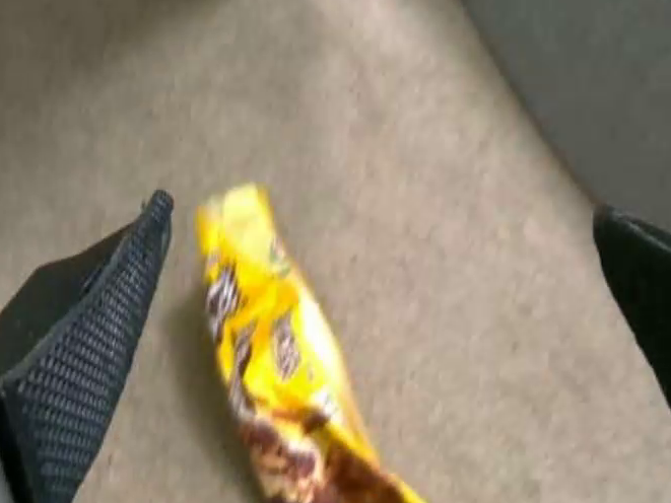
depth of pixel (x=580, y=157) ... 42 centimeters
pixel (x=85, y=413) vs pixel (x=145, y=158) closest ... pixel (x=85, y=413)
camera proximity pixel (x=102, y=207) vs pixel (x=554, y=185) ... pixel (x=102, y=207)
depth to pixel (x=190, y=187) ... 29 centimeters
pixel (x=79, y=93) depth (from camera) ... 28 centimeters
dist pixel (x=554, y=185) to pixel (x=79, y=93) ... 38 centimeters
